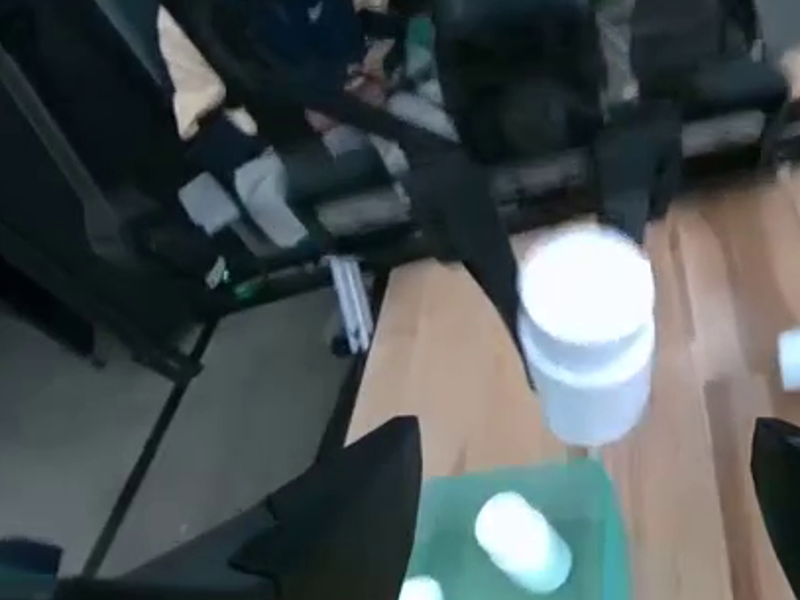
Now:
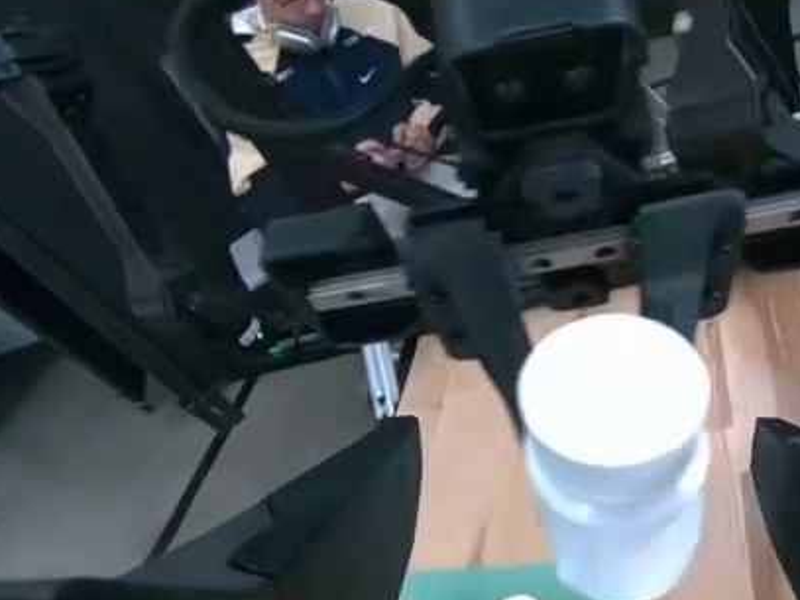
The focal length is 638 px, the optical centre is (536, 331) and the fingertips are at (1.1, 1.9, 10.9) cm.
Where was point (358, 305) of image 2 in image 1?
[366, 232]
